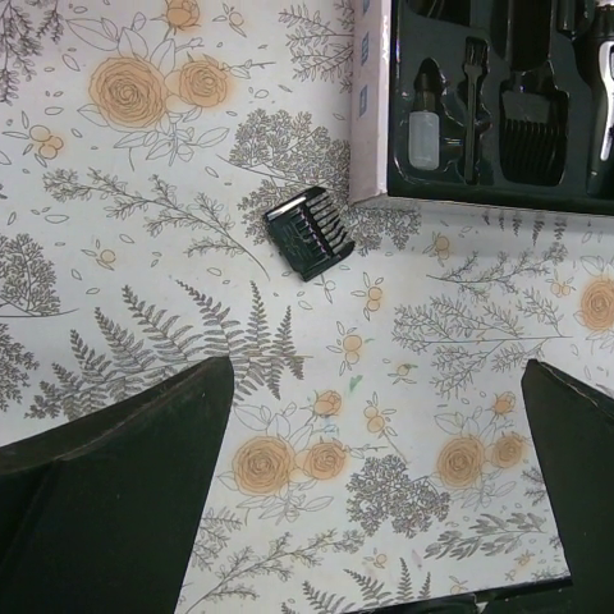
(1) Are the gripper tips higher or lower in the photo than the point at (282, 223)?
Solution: lower
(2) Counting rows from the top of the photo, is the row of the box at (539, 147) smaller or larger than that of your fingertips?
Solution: smaller
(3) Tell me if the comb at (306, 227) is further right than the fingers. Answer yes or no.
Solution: no
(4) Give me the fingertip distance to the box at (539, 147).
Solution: 23.2 cm
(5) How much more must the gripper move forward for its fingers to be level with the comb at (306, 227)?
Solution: 15.7 cm
